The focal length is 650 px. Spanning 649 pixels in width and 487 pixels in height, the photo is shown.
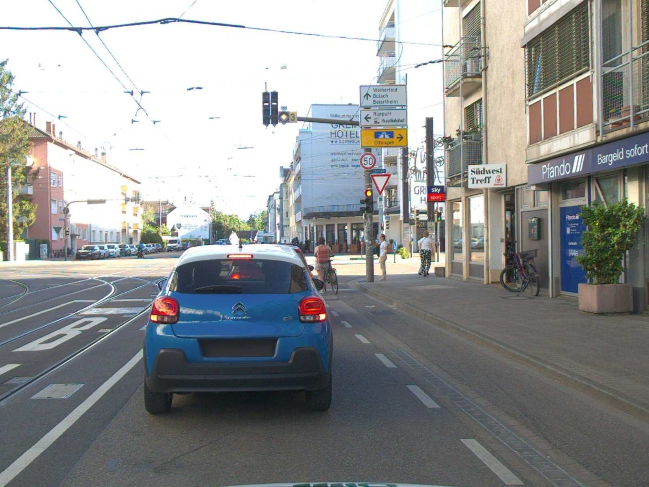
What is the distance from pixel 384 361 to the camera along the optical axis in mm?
8565

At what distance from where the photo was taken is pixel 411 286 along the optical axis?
19.5 m

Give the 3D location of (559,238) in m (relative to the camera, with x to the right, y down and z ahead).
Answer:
(5.29, -0.12, 14.89)

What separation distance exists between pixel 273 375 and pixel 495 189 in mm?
14479

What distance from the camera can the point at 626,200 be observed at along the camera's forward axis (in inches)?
443

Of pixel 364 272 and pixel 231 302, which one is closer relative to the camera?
pixel 231 302

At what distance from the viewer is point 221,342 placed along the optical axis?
550cm

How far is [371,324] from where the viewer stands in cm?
1275

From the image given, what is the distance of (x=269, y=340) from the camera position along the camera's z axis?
5.54 metres

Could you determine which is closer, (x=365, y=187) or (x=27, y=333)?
(x=27, y=333)

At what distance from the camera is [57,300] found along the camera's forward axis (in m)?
17.2

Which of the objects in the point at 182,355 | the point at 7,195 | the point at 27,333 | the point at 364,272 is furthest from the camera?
the point at 7,195

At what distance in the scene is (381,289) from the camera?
1883cm

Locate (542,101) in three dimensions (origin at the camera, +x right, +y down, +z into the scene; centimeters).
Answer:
(466, -290, 1413)

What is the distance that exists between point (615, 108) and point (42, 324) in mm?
11139

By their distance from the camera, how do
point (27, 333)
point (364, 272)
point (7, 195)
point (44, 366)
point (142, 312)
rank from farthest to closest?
point (7, 195) > point (364, 272) > point (142, 312) > point (27, 333) > point (44, 366)

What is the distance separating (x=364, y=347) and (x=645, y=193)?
5905mm

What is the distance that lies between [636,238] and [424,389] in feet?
21.2

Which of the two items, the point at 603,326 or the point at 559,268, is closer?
the point at 603,326

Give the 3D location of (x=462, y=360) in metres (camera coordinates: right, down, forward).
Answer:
(1.77, 1.44, 8.50)

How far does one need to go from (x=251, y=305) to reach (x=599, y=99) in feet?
29.1

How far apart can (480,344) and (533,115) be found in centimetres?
678

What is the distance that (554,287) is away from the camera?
14943 mm
